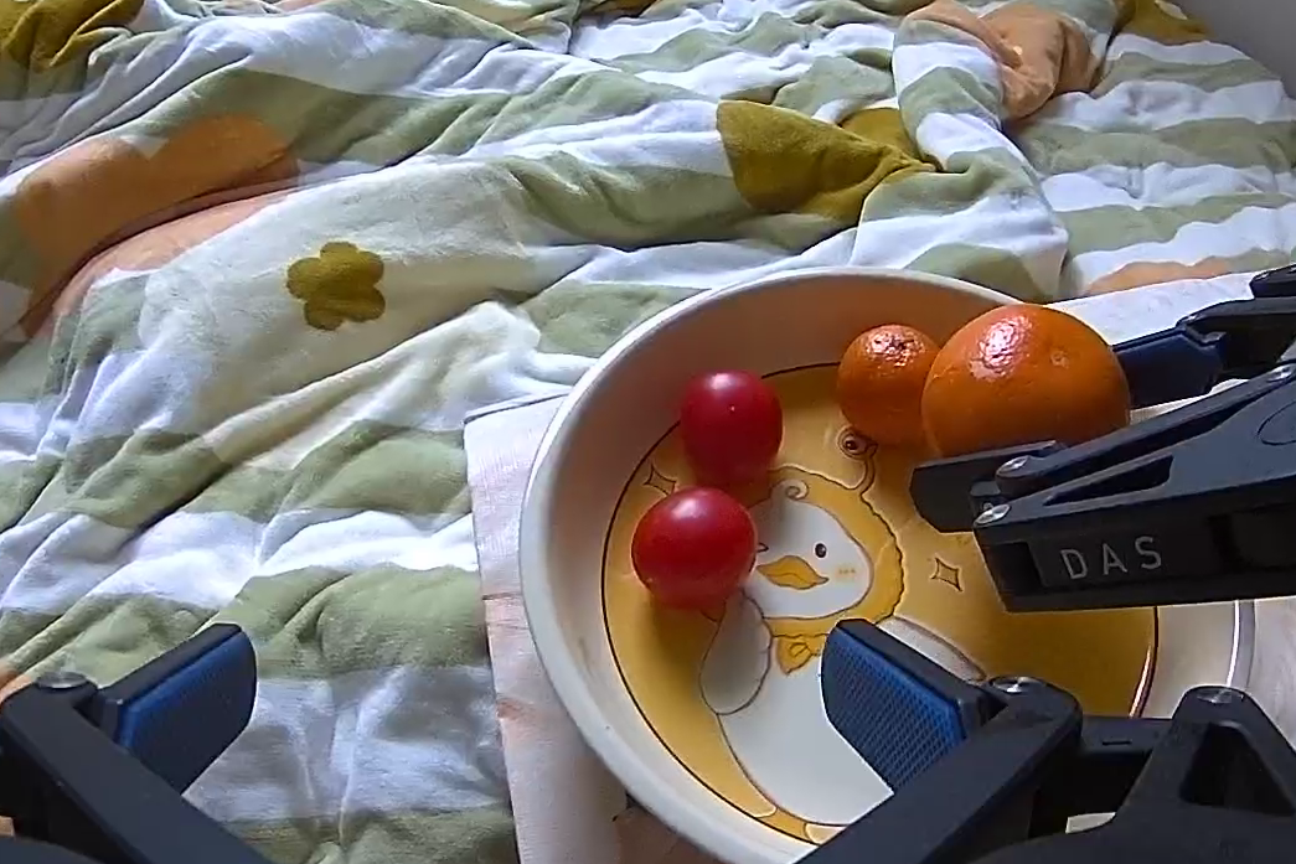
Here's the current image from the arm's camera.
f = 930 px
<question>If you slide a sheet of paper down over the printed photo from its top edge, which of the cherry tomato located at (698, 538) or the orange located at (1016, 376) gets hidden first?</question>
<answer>the orange</answer>
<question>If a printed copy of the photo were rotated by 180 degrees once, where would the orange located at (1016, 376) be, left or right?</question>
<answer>left</answer>
